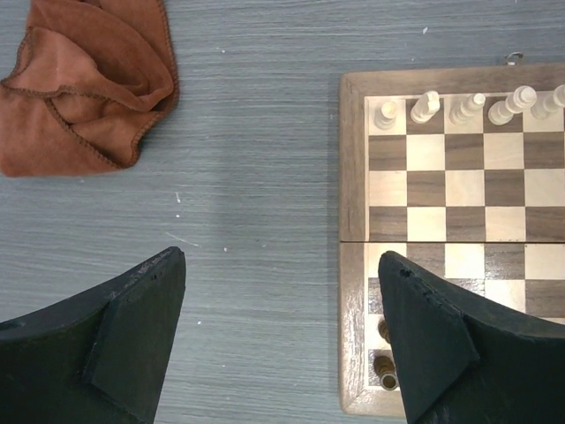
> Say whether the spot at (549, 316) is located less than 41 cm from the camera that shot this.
Yep
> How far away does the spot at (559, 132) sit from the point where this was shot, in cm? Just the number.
29.8
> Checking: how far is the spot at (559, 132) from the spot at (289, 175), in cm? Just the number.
22.2
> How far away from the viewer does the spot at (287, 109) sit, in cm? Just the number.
35.3
